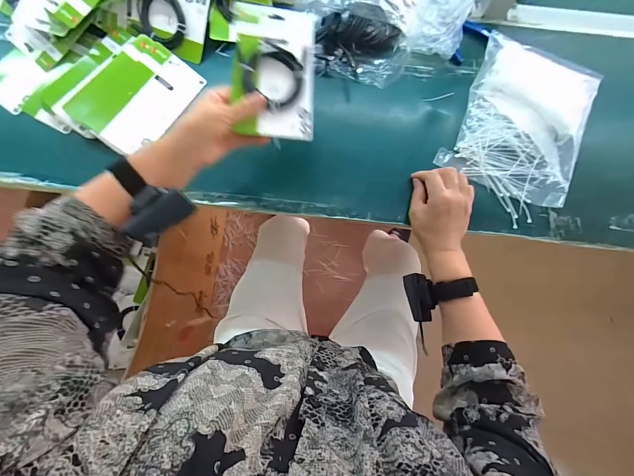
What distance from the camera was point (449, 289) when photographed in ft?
1.372

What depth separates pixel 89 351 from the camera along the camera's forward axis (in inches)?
10.97

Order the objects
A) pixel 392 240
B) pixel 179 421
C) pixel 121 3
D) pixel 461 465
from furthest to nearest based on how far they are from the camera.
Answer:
pixel 392 240, pixel 121 3, pixel 461 465, pixel 179 421

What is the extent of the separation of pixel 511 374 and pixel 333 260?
86.2cm

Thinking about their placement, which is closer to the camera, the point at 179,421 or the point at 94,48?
the point at 179,421

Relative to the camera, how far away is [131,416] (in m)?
0.193

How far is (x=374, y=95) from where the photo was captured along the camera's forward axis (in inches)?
21.31

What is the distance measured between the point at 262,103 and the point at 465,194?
30.8 cm

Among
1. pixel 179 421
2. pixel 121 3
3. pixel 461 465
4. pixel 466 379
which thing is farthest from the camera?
pixel 121 3

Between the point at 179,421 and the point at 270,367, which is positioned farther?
the point at 270,367

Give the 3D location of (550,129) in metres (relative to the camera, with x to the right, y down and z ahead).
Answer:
(0.382, -0.177, 0.483)

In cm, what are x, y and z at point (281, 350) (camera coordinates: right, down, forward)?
(-3.8, 12.1, 31.9)

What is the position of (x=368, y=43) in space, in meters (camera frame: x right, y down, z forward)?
(0.089, -0.338, 0.516)

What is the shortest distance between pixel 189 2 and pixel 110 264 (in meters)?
0.451

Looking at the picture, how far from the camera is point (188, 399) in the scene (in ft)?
0.699

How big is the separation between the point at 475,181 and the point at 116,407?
0.521 m

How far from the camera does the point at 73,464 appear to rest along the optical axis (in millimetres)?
152

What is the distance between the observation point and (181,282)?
827 mm

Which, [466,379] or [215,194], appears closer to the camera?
[466,379]

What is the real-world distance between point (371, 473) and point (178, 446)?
0.410 feet

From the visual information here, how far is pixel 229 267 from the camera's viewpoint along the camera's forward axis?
118.7cm

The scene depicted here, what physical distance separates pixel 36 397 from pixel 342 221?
4.082 ft

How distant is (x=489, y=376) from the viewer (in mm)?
340
